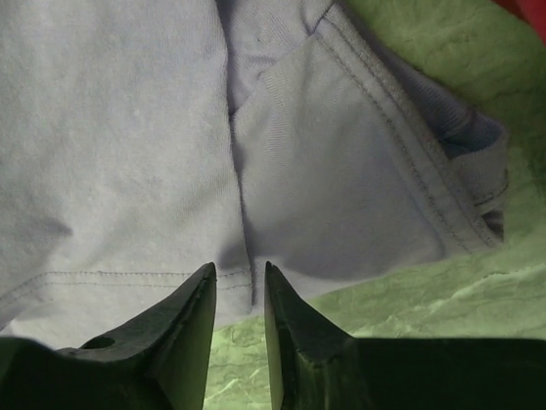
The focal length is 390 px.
<question>how much distance between gripper fingers and the wrinkled cloth @ column 130, row 140</question>
<answer>2.5 inches</answer>
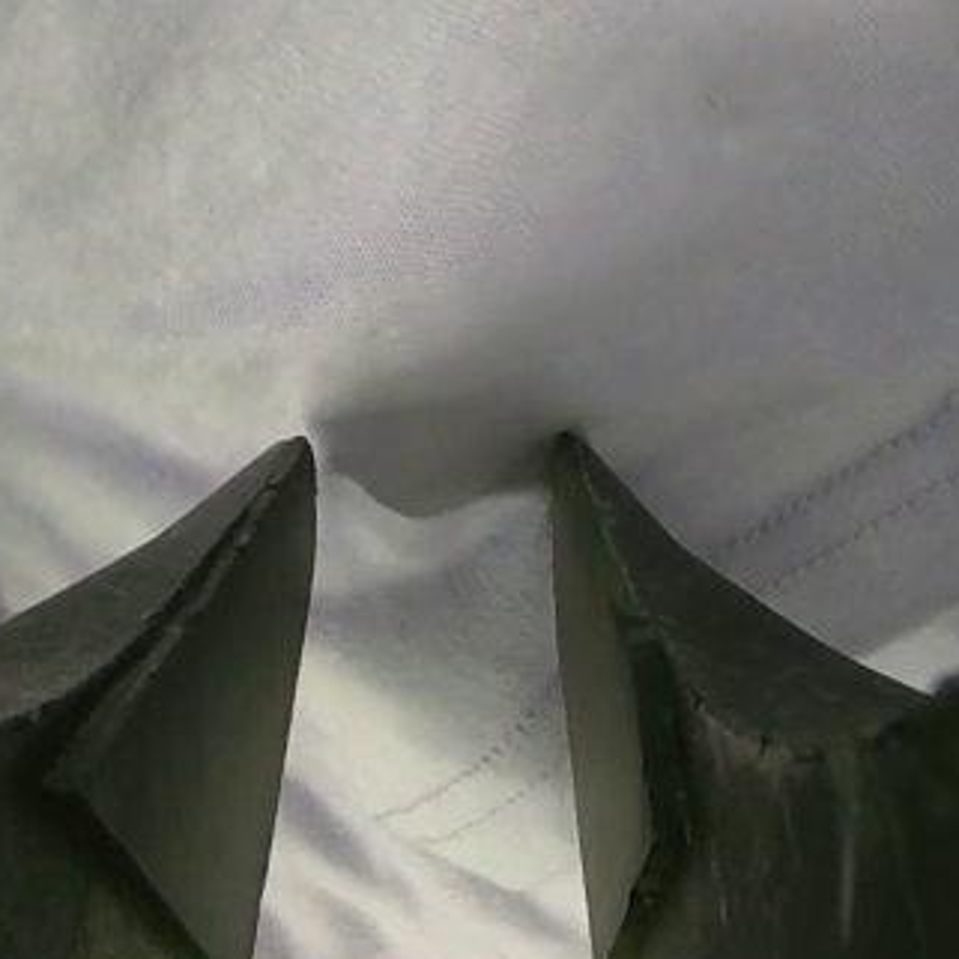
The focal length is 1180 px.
<question>how much distance between gripper fingers and the wrinkled cloth @ column 811, row 61</question>
<answer>2.7 inches</answer>
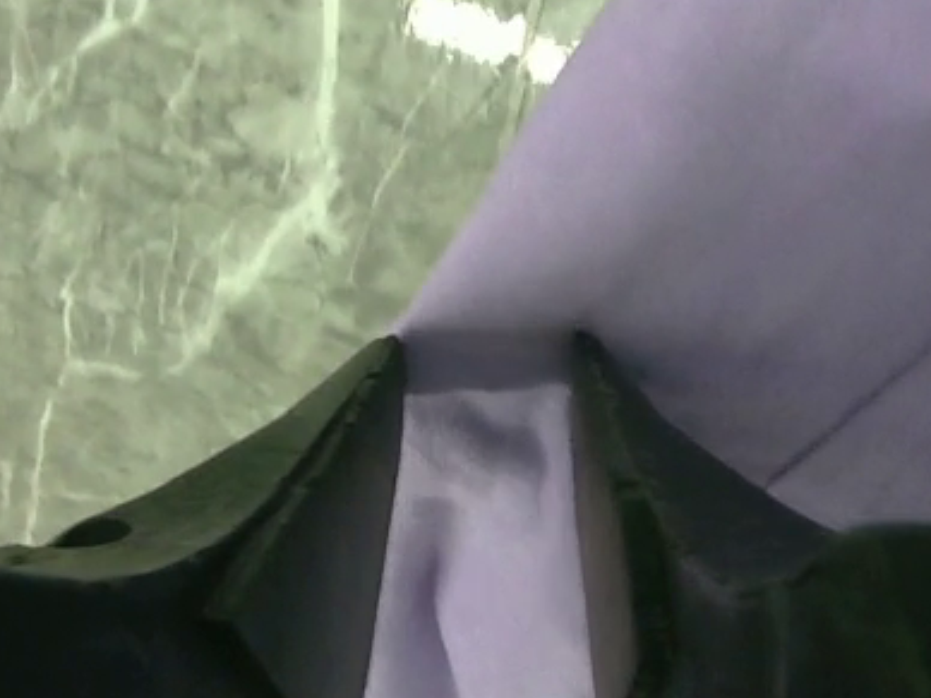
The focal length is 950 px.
<question>how much distance between gripper fingers and the lavender cloth @ column 891, row 169</question>
<answer>2.6 inches</answer>
